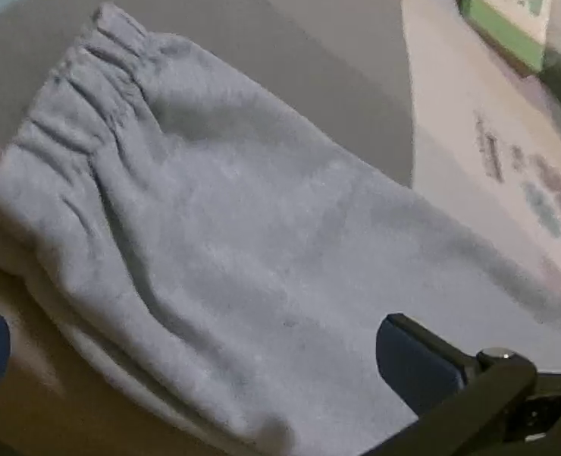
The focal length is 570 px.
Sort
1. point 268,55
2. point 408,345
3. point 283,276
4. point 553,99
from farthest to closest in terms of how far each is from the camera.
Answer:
point 553,99 → point 268,55 → point 283,276 → point 408,345

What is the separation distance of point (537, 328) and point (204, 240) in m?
0.270

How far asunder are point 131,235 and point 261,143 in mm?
102

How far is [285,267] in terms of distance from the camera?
226 mm

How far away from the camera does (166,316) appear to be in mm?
167

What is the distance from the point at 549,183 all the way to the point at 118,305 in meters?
0.570

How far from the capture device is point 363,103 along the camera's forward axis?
0.370 m

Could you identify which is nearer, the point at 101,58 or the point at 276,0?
the point at 101,58

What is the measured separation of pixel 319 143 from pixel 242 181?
0.199ft

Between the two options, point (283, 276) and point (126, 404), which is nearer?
point (126, 404)

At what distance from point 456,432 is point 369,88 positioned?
0.342 m

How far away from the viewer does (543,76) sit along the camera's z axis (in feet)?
2.972

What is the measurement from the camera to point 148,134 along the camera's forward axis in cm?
20.5

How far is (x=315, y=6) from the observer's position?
0.419 meters

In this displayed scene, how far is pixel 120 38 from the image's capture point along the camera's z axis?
20.4 cm

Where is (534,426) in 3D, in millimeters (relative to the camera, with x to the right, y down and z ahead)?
(44, 34, 85)

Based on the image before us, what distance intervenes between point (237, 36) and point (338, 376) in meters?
0.203

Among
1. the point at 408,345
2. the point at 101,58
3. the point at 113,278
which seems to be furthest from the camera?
the point at 101,58

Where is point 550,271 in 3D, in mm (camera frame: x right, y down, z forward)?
(236, 40, 452)

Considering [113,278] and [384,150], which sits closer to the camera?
[113,278]

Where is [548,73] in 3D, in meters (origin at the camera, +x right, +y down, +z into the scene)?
(0.487, -0.261, 0.900)

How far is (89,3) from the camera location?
0.249 metres

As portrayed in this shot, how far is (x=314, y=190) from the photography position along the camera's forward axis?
26.6 centimetres
